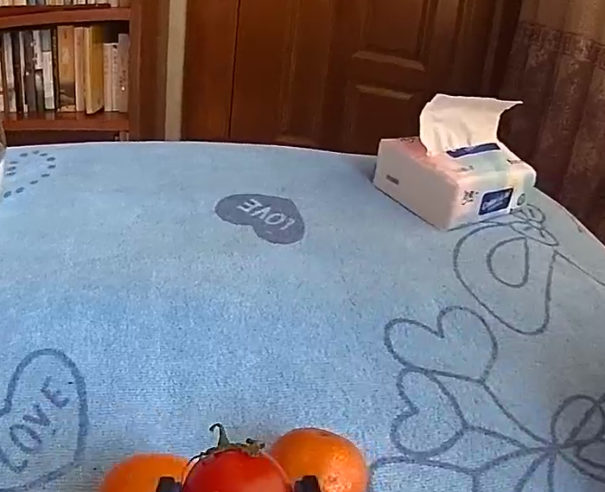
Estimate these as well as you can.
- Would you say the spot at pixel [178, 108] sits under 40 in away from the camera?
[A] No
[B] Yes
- A
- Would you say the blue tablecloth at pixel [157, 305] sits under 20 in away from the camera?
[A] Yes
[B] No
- A
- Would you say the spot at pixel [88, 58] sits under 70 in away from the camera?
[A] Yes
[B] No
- A
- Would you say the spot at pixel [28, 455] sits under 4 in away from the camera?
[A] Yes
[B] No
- B
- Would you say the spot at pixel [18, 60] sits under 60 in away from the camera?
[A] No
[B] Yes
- B
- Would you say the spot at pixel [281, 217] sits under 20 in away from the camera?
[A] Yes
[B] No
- A
